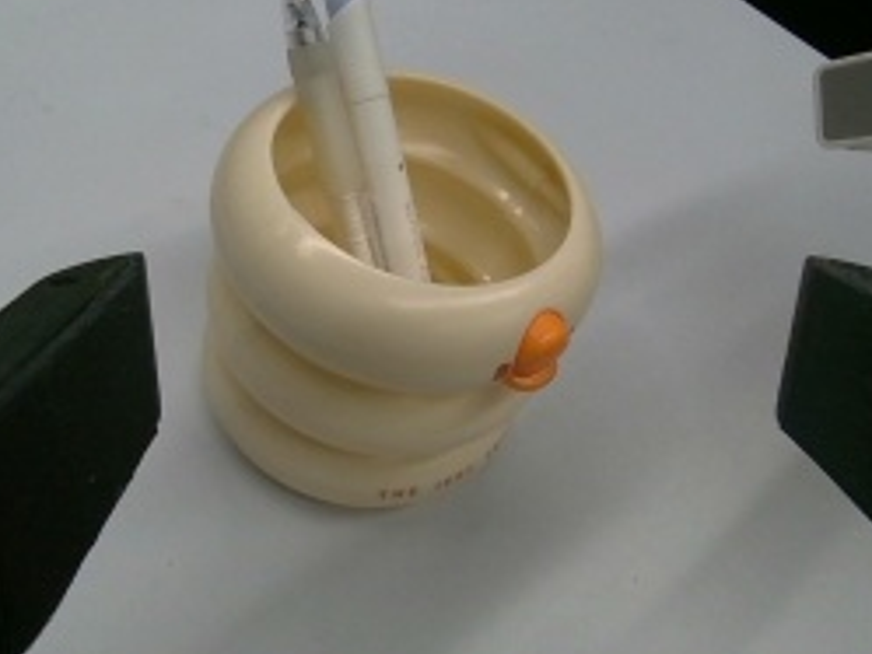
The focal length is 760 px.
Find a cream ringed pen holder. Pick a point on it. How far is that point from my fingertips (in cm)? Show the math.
Where the fingertips would meet: at (487, 301), depth ~ 11.2 cm
Cream ringed pen holder: at (376, 368), depth ~ 17.2 cm
Forward = object depth - fingertip depth = 17.2 - 11.2 = 6.0 cm
Right of the fingertips ~ -2.0 cm
Down from the fingertips ~ 1.6 cm
Straight-line distance = sqrt(forward**2 + right**2 + down**2) = sqrt(6.0**2 + (-2.0)**2 + 1.6**2) = 6.5 cm
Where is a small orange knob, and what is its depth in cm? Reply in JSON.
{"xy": [527, 375], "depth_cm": 18.1}
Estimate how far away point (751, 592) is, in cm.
25.0
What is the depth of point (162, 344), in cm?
25.4
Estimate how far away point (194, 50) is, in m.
0.360
